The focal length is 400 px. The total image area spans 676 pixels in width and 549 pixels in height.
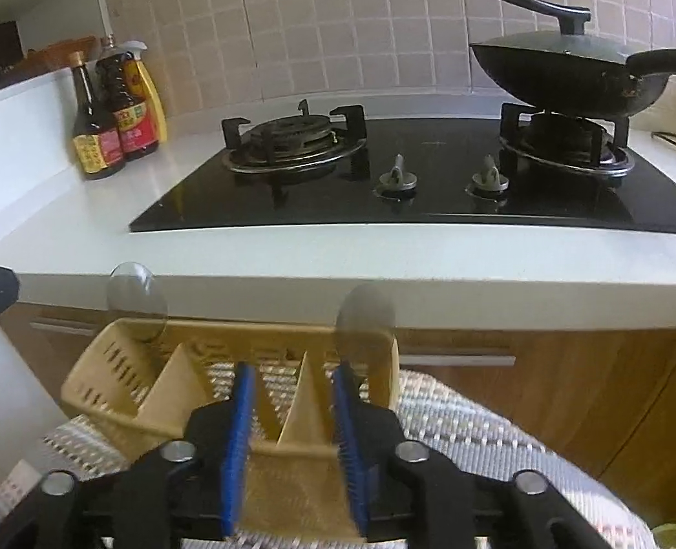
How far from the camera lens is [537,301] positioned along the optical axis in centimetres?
28.9

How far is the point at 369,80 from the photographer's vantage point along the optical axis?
29.84 inches

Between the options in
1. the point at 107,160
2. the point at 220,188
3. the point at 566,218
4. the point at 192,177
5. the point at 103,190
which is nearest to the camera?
the point at 566,218

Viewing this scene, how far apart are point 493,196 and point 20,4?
1.141 meters

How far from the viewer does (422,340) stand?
0.345m

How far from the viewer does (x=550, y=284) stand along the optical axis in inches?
10.99

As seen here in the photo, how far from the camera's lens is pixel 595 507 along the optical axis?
214 millimetres

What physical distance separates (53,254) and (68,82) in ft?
1.588

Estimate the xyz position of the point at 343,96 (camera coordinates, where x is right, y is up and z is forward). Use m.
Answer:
(0.018, 0.374, 0.780)

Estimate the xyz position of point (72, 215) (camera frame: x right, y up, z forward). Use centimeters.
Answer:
(-42.0, 9.8, 52.9)

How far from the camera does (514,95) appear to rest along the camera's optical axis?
19.21 inches

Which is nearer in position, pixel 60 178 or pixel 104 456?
pixel 104 456

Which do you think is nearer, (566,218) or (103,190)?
(566,218)

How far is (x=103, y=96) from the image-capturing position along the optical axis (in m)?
0.660

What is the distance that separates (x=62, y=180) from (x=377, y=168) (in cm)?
62.4

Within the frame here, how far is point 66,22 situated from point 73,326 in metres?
0.838

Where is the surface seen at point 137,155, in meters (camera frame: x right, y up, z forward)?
(-0.428, 0.261, 0.756)

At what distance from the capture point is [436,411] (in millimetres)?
314

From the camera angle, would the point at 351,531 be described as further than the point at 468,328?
No

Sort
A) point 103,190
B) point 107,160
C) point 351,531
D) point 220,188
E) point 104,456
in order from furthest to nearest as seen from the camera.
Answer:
point 107,160 → point 103,190 → point 220,188 → point 104,456 → point 351,531

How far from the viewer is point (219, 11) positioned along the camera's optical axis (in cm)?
69.8

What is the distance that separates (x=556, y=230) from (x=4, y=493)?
0.616 metres

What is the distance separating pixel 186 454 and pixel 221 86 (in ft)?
2.942
